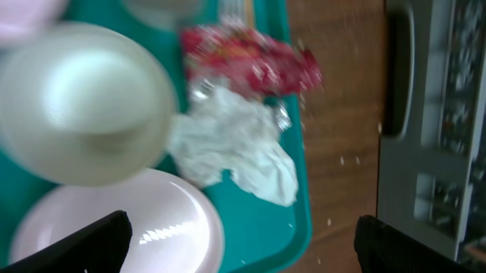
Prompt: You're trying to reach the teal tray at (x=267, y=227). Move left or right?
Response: From what I can see, right.

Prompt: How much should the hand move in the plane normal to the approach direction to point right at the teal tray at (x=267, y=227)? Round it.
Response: Move 3 centimeters to the right and 16 centimeters down.

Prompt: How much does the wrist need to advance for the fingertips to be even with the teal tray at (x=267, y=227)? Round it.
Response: Still 16 centimeters.

